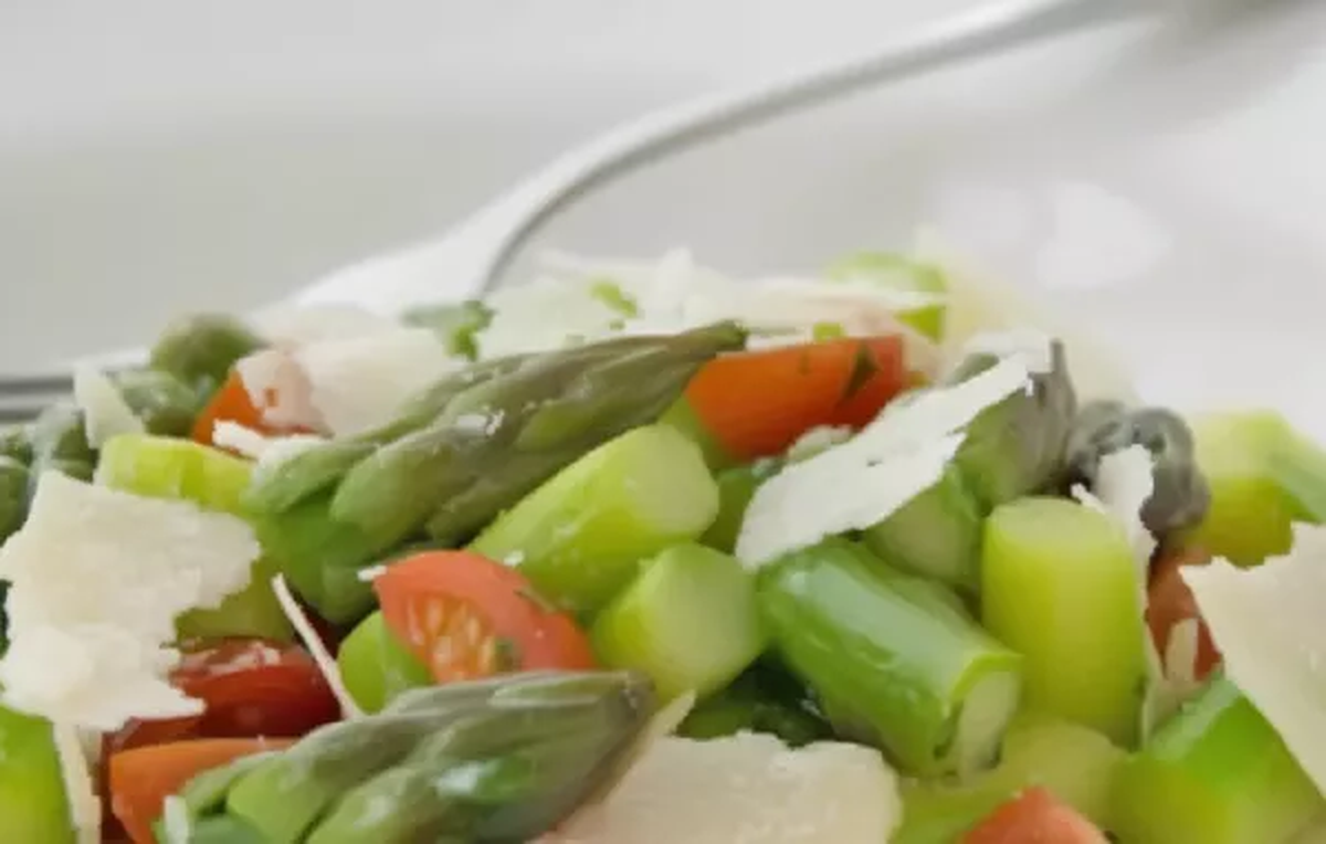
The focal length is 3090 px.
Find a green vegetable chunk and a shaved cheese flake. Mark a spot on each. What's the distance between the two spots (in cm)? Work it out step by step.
Green vegetable chunk: at (891, 659), depth ≈ 27.1 cm
Shaved cheese flake: at (869, 469), depth ≈ 28.4 cm
Offset across the image ≈ 1.6 cm
Depth offset = 28.4 - 27.1 = 1.3 cm
Total distance = sqrt(offset across the image^2 + depth offset^2) = sqrt(1.6^2 + 1.3^2) = 2.1 cm
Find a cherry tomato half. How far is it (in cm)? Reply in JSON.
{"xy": [241, 694], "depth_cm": 27.7}
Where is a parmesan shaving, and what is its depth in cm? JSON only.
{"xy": [314, 648], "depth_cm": 27.8}
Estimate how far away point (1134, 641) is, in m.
0.28
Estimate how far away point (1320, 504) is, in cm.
31.2
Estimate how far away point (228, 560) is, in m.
0.29
